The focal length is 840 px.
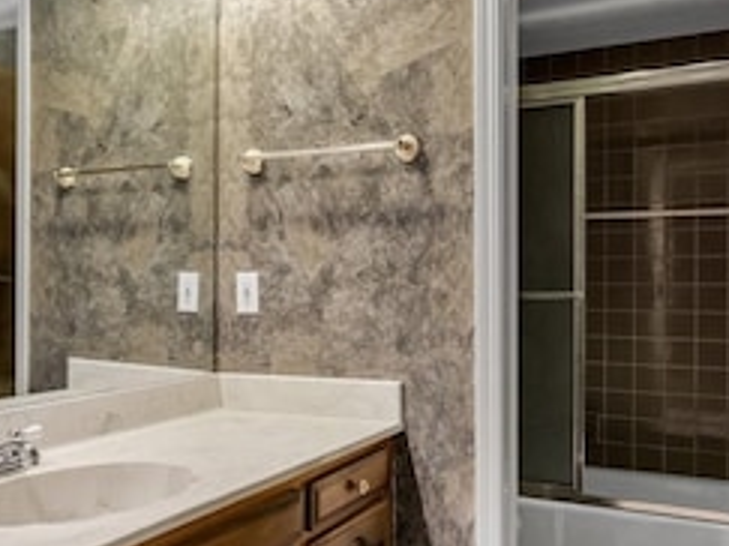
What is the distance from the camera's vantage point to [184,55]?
2274 mm

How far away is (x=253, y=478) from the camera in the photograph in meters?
1.44

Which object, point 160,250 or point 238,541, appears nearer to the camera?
point 238,541

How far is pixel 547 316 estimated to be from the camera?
3804 millimetres

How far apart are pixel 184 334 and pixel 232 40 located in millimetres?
836

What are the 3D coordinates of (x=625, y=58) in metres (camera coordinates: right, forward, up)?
(1.06, 3.78, 0.89)

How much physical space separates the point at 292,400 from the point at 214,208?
587 mm

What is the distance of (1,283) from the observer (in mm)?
1722

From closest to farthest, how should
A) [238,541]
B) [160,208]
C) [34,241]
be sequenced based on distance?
[238,541] < [34,241] < [160,208]

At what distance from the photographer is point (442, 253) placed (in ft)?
6.94

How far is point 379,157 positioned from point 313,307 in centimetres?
43

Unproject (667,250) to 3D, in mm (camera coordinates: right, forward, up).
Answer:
(1265, 3868, 88)

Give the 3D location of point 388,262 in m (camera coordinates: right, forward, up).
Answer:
(0.04, 2.17, 0.02)

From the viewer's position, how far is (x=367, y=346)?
2179 mm

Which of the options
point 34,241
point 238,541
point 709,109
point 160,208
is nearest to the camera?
point 238,541

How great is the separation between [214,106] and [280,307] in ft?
1.99

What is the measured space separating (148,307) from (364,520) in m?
0.78

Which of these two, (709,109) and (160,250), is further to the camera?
(709,109)

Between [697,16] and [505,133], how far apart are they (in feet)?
5.17

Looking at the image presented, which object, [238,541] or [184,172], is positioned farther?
[184,172]

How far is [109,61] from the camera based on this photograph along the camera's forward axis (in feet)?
6.88

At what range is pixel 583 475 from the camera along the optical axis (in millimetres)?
3889

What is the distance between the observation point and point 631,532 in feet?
9.84
